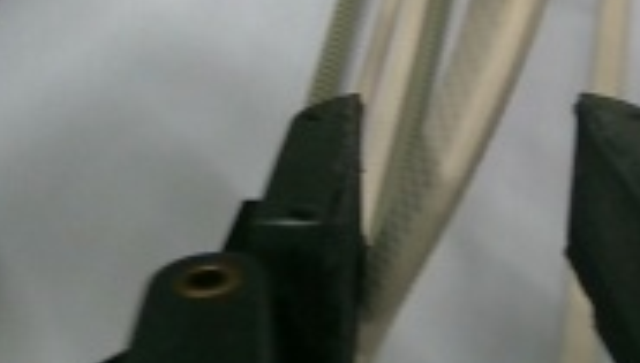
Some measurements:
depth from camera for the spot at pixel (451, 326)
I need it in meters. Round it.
0.16 metres
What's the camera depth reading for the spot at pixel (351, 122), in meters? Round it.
0.10 metres
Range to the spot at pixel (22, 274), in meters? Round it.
0.23 metres
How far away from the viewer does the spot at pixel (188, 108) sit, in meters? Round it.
0.23 metres
